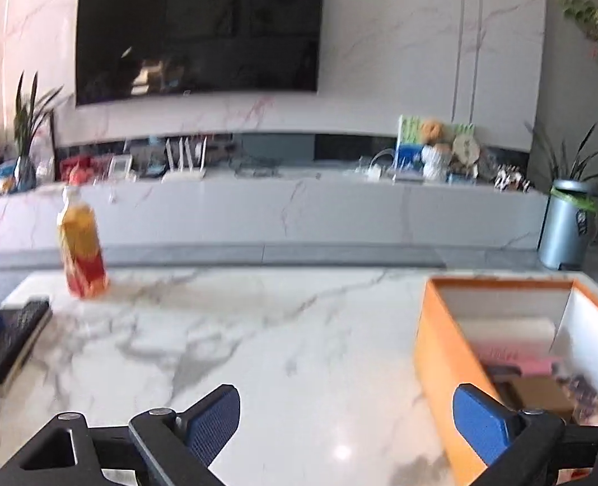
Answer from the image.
Taking depth into account, the surface at 66,252 and the surface at 153,247 are 1.37 metres apart.
Between the surface at 180,162 and the surface at 369,436, the one closer to the camera is the surface at 369,436.
From the lens, the surface at 484,222 is about 1.91 metres away.
Seen from the camera, the surface at 219,184 lies at a depth of 1.85 metres.
